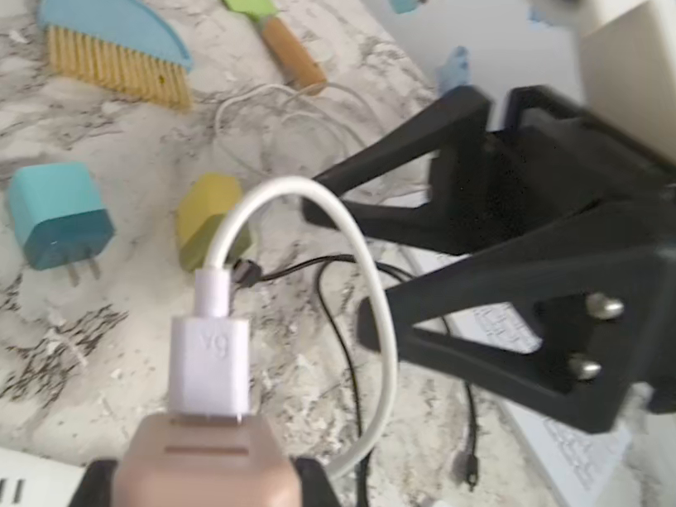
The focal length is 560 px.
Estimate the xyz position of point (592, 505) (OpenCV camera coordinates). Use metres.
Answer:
(0.170, 0.163, 0.494)

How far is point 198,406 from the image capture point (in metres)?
0.089

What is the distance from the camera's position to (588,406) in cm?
18.0

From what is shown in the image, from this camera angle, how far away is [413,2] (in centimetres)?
78.2

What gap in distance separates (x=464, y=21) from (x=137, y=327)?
0.642 m

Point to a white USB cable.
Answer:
(357, 246)

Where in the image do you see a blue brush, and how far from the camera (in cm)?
(117,39), 36.2 cm

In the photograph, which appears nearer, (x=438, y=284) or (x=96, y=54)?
(x=438, y=284)

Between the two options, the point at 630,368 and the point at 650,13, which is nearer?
the point at 650,13

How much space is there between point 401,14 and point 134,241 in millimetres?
611

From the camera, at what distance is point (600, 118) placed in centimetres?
20.1

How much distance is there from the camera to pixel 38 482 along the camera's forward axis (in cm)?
19.9

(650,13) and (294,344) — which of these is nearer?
(650,13)

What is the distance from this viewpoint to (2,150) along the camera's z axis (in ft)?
0.876

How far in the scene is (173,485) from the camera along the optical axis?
7.3cm

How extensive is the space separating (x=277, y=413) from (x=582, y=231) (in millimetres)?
205

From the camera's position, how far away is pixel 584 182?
186mm

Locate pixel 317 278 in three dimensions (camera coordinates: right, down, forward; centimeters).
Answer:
(-1.9, 1.4, 40.2)
